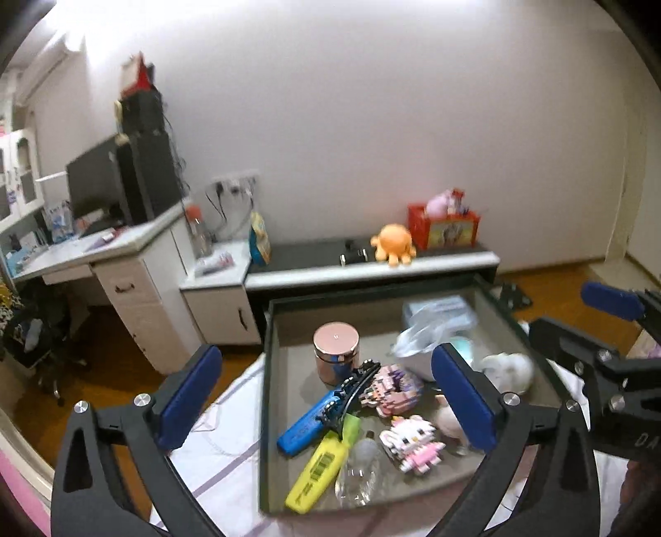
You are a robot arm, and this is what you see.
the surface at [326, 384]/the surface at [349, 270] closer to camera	the surface at [326, 384]
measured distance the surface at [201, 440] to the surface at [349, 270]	867 millimeters
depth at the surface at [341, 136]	1037 millimeters
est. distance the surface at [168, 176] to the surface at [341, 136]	808 millimeters
